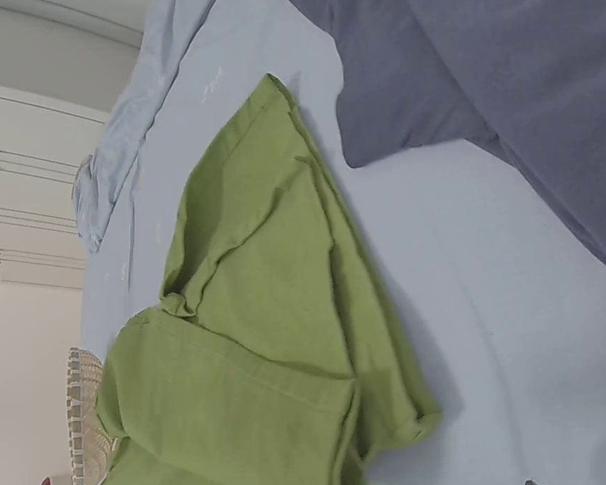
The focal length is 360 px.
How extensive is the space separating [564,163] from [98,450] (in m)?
0.698

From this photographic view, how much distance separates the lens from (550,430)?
0.089 m

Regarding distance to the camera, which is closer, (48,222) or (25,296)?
(48,222)

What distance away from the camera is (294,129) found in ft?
0.792

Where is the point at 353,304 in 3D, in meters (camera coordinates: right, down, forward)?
(0.023, 0.028, 0.163)

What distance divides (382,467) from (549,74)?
16.4cm

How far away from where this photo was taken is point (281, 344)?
0.197 metres

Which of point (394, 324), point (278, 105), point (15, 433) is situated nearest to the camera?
point (394, 324)

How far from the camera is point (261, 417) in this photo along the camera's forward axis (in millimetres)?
173

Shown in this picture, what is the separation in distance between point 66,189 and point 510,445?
190.8cm

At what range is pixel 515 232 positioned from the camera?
11.7 cm

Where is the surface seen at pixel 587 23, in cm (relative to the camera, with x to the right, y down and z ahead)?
(9.1, -7.9, 9.5)

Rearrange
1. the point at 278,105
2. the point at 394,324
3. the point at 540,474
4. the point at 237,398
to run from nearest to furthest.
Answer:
the point at 540,474
the point at 394,324
the point at 237,398
the point at 278,105

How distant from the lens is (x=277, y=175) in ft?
0.792

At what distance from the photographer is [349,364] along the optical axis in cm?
15.4

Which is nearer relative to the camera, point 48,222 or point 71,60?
point 71,60

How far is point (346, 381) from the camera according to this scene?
0.141m

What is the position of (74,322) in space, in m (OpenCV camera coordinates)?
(-1.712, 0.523, 2.446)

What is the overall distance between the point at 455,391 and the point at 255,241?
0.163 meters

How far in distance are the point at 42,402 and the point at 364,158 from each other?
10.325 feet

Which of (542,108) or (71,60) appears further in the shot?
(71,60)

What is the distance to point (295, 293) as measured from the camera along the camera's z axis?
0.649 ft

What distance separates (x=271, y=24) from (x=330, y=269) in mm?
284
